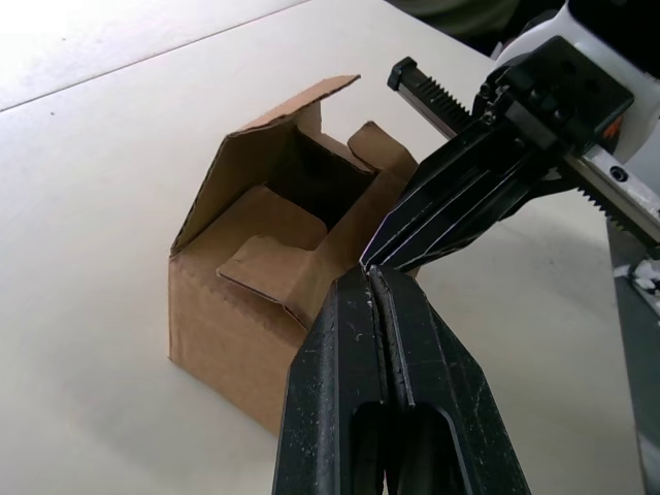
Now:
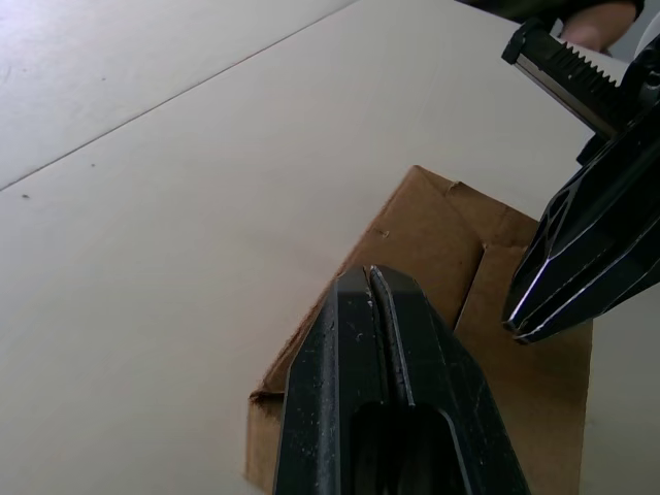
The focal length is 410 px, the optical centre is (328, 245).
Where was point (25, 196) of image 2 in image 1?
out of view
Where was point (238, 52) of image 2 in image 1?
[194, 34]
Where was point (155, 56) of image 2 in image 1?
[115, 28]
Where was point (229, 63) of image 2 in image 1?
[184, 43]
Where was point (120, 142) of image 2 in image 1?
[79, 100]
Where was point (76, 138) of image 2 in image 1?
[38, 92]
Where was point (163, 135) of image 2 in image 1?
[119, 98]
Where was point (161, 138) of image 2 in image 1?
[117, 100]
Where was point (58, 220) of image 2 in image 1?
[20, 157]
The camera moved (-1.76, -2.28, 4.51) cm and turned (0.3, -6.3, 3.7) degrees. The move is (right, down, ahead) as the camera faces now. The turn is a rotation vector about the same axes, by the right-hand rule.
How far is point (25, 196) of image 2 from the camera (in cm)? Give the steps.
Same point in image 1: out of view, so can't triangulate
Estimated depth ~ 18.1 cm
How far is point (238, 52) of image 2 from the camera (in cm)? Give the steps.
Same point in image 1: (194, 34)
Lens distortion: small
Corrected for the turn = (194, 34) rotated by (-0.3, 6.3, -3.7) degrees = (230, 50)
Shift in x = 230 - 238 = -8 px, too small to triangulate
Estimated depth ~ 30.2 cm
